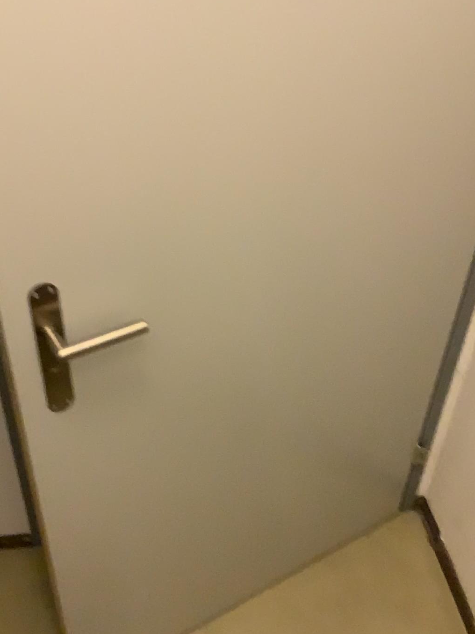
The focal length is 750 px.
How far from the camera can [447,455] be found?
182cm

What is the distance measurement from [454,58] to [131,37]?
1.81 ft

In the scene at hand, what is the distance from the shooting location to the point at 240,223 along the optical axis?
3.60 ft

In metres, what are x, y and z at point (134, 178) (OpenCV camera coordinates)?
(-0.13, -0.18, 0.94)

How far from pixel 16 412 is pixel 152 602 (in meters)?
0.71

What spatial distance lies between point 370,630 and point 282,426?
25.2 inches

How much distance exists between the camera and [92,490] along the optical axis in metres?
1.26

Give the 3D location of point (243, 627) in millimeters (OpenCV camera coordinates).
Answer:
(15, 726, 1752)

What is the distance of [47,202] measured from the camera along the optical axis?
89 cm

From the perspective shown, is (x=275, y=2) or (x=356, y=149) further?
(x=356, y=149)

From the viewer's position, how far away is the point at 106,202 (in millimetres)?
940

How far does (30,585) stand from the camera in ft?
5.89

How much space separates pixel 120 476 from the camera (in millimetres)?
1271

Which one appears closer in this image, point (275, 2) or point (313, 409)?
point (275, 2)

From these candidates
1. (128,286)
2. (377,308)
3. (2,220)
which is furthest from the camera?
(377,308)

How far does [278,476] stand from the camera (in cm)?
156

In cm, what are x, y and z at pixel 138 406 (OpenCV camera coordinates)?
(-16, 14, 119)

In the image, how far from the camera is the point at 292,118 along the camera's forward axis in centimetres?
104

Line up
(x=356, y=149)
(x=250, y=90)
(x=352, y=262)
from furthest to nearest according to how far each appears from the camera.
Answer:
(x=352, y=262) → (x=356, y=149) → (x=250, y=90)

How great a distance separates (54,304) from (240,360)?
39 cm

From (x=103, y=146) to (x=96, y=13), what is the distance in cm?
15

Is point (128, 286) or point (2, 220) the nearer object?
point (2, 220)

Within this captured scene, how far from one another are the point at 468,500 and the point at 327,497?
31 cm
